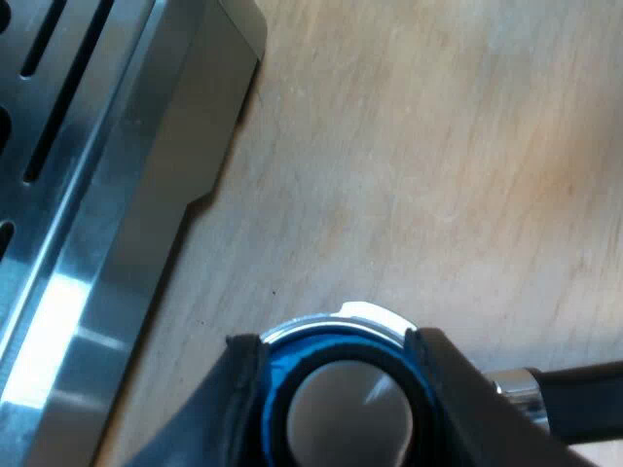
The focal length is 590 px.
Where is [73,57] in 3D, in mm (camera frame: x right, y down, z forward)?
(-74, -57, 179)

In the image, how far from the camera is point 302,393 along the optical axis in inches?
3.29

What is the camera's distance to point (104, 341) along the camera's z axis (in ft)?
0.560

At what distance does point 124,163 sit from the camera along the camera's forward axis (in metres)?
0.171

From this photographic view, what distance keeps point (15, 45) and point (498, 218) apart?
0.552 feet

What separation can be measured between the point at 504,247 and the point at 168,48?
129 mm

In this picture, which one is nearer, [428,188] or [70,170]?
[70,170]

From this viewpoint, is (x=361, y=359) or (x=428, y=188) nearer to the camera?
(x=361, y=359)

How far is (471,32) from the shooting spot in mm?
234

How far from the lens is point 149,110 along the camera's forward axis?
0.176 m

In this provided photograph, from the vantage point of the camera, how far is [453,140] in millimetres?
221

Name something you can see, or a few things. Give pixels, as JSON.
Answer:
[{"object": "metal holder", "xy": [369, 313]}, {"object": "blue tamper", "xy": [280, 377]}]

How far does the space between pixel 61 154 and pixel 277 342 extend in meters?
0.086

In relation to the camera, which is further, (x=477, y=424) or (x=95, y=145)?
(x=95, y=145)

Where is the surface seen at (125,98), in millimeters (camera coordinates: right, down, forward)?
(-57, -44, 173)

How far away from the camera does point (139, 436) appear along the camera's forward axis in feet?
0.659

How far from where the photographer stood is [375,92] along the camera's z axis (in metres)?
0.230

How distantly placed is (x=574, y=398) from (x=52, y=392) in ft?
0.458
